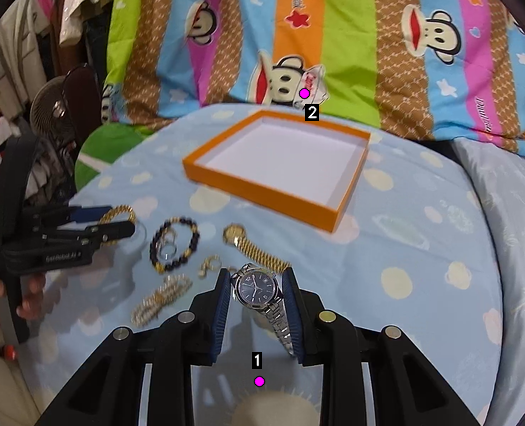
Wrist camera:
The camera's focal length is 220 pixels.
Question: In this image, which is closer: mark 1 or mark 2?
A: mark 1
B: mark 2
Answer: A

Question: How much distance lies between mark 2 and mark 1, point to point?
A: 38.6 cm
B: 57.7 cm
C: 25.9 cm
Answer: B

